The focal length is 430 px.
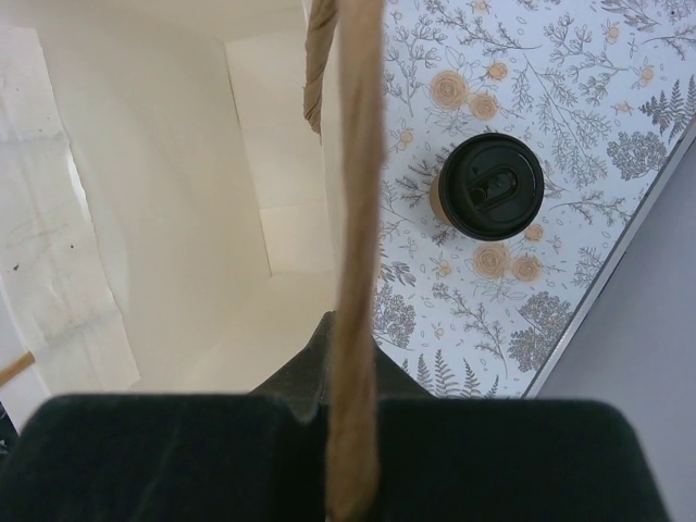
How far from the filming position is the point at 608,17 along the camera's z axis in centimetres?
44.7

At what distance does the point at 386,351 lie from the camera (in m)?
0.452

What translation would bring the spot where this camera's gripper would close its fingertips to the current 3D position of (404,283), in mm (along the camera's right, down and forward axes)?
(60, -1, 299)

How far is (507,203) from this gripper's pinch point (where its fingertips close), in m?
0.245

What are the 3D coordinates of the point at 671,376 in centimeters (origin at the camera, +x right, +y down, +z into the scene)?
(28.7, 9.9, 37.5)

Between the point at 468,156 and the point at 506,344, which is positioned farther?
the point at 506,344

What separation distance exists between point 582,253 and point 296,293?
1.026 feet

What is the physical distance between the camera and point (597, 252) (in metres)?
0.464

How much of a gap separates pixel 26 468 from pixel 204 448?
13 mm

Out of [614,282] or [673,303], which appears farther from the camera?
[614,282]

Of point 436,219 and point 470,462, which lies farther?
point 436,219

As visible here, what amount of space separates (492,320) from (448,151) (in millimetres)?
185

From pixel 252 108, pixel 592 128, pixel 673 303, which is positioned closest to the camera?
pixel 252 108

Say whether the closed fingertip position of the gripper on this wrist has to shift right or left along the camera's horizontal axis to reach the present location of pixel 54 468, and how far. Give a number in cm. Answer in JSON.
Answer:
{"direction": "left", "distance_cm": 2.0}

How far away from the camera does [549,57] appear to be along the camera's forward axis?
444 mm

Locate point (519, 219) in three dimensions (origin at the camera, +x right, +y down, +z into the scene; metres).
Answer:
(0.139, -0.038, 0.346)

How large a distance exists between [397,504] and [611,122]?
1.759 feet

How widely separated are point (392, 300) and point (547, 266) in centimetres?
17.4

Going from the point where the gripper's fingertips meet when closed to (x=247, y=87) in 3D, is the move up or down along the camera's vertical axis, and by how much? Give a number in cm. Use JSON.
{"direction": "up", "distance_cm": 17.3}

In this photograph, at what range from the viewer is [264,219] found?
0.406m

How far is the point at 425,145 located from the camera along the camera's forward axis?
44.0 cm

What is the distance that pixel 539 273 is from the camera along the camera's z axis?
460 mm

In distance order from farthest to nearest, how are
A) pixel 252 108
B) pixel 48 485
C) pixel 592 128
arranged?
pixel 592 128
pixel 252 108
pixel 48 485

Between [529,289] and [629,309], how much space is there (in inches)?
4.34

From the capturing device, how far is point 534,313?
1.518 feet

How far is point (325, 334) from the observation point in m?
0.118

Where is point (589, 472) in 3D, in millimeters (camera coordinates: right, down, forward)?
(17, 15, 30)
